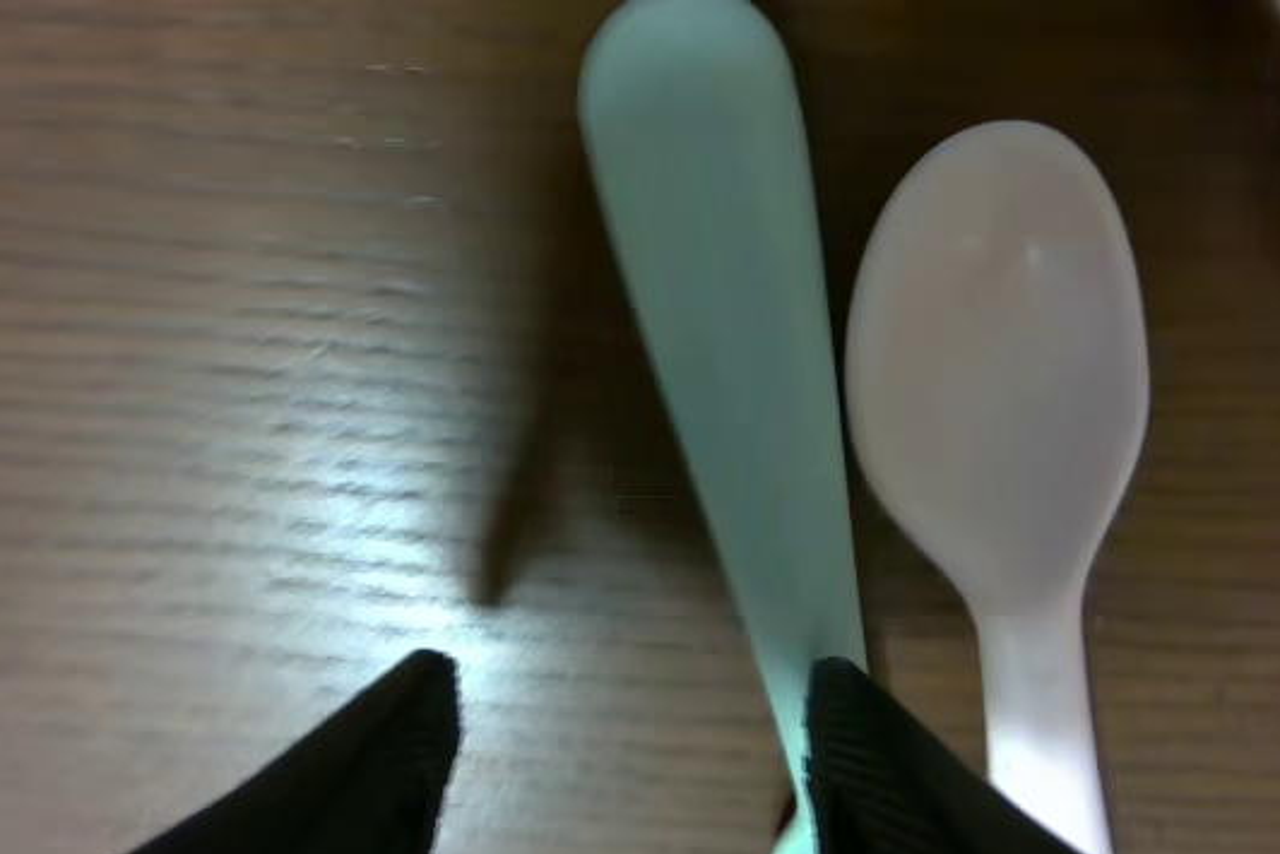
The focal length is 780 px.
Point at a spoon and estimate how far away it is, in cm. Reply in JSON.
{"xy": [997, 359], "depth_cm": 9.0}
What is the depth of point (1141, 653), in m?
0.111
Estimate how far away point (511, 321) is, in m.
0.095
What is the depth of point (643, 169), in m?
0.086
